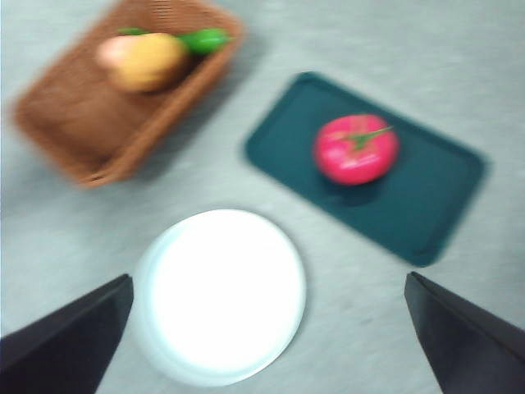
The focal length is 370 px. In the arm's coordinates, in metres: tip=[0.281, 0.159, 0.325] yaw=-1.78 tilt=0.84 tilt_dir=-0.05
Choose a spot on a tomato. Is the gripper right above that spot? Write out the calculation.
Tomato: pixel (357, 148)
Where the gripper would land: (315, 349)
Offset right in the picture ≈ 0.057 m
Offset up in the picture ≈ 0.192 m
Picture right, in the arm's axes = (cos(yaw), sin(yaw)) = (cos(-1.78), sin(-1.78)) = (-0.208, -0.978)
Picture up, in the arm's axes = (-sin(yaw), cos(yaw)) = (0.978, -0.208)
Move = offset right × picture right + offset up × picture up = 0.057 × (-0.208, -0.978) + 0.192 × (0.978, -0.208) = (0.176, -0.096) m
Target = tip + move = (0.281, 0.159) + (0.176, -0.096) = (0.457, 0.063) m
Length of the move = √(0.176² + (-0.096)²) = 0.200 m
Lined up (within 0.02 m)? 0.200 ≥ 0.02, so no
